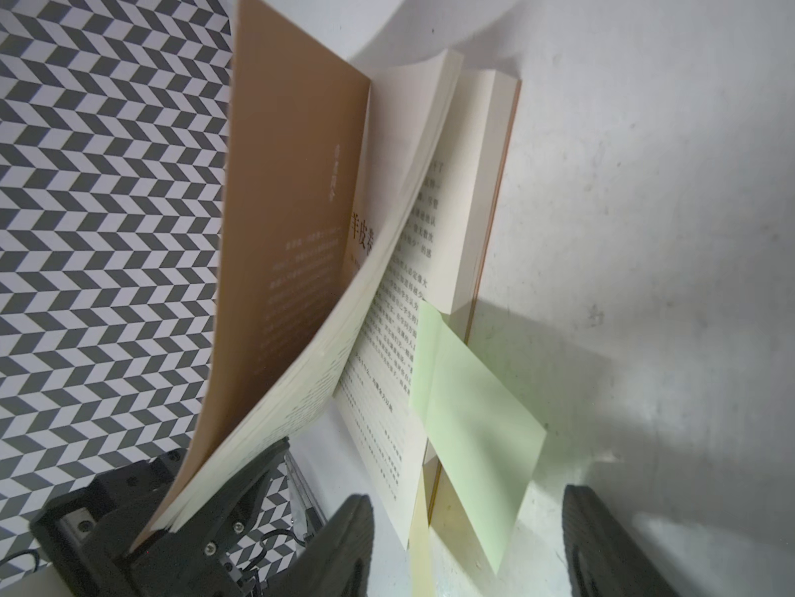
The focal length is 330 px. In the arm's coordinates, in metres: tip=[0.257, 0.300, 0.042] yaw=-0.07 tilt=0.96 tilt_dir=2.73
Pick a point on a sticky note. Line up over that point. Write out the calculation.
Sticky note: pixel (484, 433)
Where the gripper would land: (433, 498)
Offset right in the image: about -0.006 m (measured parallel to the ground, though from here the point appears right of the landing spot)
Offset up in the image: about 0.008 m
Image right, in the arm's axes = (cos(yaw), sin(yaw)) = (cos(-0.07), sin(-0.07)) = (0.998, -0.070)
Image up, in the arm's axes = (-sin(yaw), cos(yaw)) = (0.070, 0.998)
Move = offset right * image right + offset up * image up = -0.006 * (0.998, -0.070) + 0.008 * (0.070, 0.998) = (-0.005, 0.008) m
New position = tip + move = (0.257, 0.300) + (-0.005, 0.008) = (0.252, 0.308) m
Distance to move = sqrt((-0.005)^2 + 0.008^2) = 0.009 m
Lined up before the move (within 0.02 m)? 0.009 < 0.02, so yes
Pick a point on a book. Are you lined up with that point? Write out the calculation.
Book: pixel (338, 163)
Where the gripper would land: (433, 498)
Offset right in the image: about -0.079 m
Offset up in the image: about 0.098 m
Image right, in the arm's axes = (cos(yaw), sin(yaw)) = (cos(-0.07), sin(-0.07)) = (0.998, -0.070)
Image up, in the arm's axes = (-sin(yaw), cos(yaw)) = (0.070, 0.998)
Move = offset right * image right + offset up * image up = -0.079 * (0.998, -0.070) + 0.098 * (0.070, 0.998) = (-0.072, 0.103) m
New position = tip + move = (0.257, 0.300) + (-0.072, 0.103) = (0.185, 0.403) m
Distance to move = sqrt((-0.072)^2 + 0.103^2) = 0.126 m
Lined up (within 0.02 m)? 0.126 >= 0.02, so no
